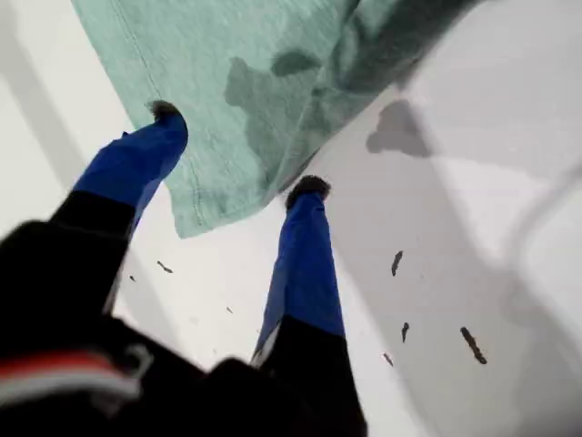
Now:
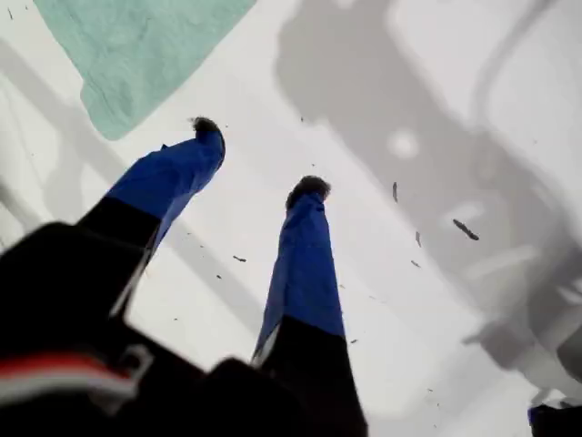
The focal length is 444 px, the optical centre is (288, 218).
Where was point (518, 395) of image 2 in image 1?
out of view
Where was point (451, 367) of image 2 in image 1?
out of view
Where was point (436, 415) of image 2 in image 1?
out of view
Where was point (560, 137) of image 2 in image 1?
out of view
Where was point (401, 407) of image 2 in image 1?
out of view
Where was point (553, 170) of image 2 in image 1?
out of view
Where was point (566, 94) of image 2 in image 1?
out of view
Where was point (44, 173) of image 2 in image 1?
out of view
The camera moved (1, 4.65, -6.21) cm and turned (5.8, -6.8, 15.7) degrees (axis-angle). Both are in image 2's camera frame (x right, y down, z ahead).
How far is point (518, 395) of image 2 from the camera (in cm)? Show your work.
In image 1: out of view, so can't triangulate
Depth by eye: about 25.3 cm
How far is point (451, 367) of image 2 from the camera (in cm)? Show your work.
In image 1: out of view, so can't triangulate
Depth by eye: about 26.6 cm
